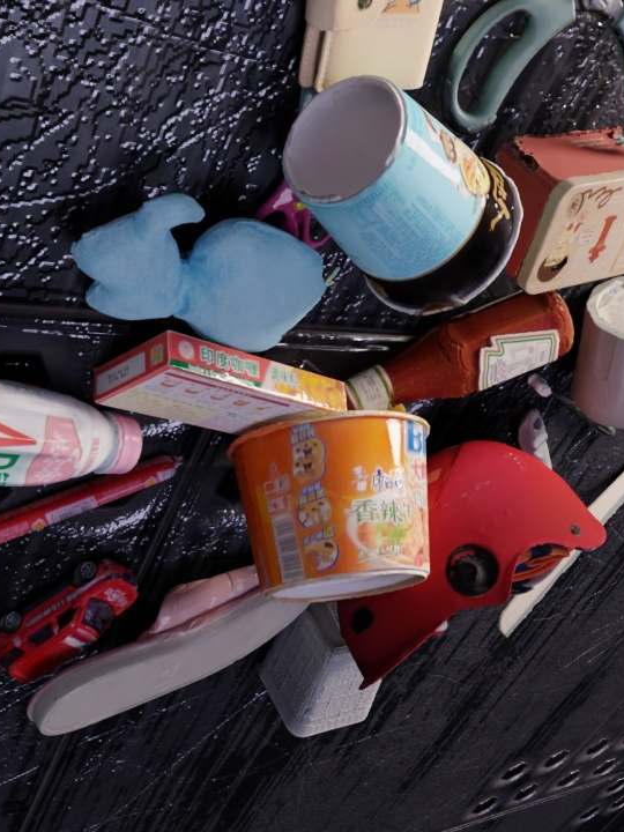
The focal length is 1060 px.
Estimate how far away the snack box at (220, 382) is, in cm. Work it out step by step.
Edges: (109, 361), (346, 411)
Physical size across the line of sight ≈ 16.0 cm
Size in pixels = sqrt((346 - 109)^2 + (411 - 361)^2) = 242 px
Distance = focal length * physical size / size in pixels = 1060 * 16.0 / 242 = 70.1 cm
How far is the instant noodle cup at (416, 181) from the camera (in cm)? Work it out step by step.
Edges: (298, 114), (498, 275)
Physical size across the line of sight ≈ 14.8 cm
Size in pixels = sqrt((498 - 298)^2 + (275 - 114)^2) = 257 px
Distance = focal length * physical size / size in pixels = 1060 * 14.8 / 257 = 61.0 cm
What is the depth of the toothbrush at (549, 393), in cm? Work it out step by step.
Edges: (528, 376), (610, 435)
Physical size across the line of sight ≈ 9.3 cm
Size in pixels = sqrt((610 - 528)^2 + (435 - 376)^2) = 101 px
Distance = focal length * physical size / size in pixels = 1060 * 9.3 / 101 = 97.6 cm
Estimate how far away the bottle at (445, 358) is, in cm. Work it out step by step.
Edges: (348, 403), (571, 313)
Physical size across the line of sight ≈ 18.0 cm
Size in pixels = sqrt((571 - 348)^2 + (403 - 313)^2) = 240 px
Distance = focal length * physical size / size in pixels = 1060 * 18.0 / 240 = 79.5 cm
